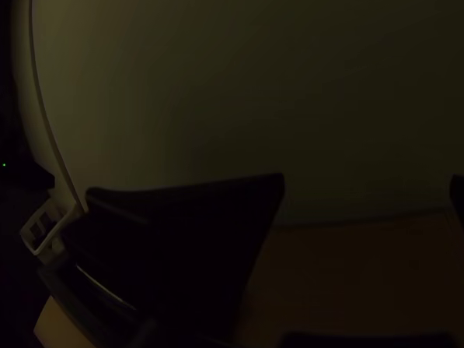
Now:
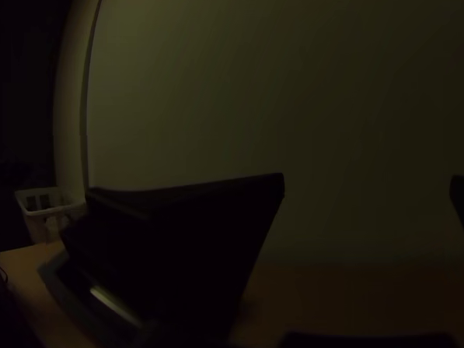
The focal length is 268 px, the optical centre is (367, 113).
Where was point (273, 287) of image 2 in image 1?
[265, 273]
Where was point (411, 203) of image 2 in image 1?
[404, 151]
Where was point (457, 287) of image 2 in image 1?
[462, 253]
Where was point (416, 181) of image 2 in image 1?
[407, 125]
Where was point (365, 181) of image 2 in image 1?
[346, 132]
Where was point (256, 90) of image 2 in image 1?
[194, 42]
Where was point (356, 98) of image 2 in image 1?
[320, 29]
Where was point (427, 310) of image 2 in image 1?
[432, 289]
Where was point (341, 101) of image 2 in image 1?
[301, 36]
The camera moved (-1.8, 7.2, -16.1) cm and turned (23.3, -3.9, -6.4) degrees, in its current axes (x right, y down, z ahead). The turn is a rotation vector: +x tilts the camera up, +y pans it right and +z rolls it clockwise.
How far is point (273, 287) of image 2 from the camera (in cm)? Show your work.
Match in image 1: (265, 273)
Lens distortion: too large to triangulate
Depth by eye ≈ 44.6 cm
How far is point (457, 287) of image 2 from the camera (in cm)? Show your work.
Match in image 1: (462, 253)
Lens distortion: too large to triangulate
Depth by eye ≈ 43.2 cm
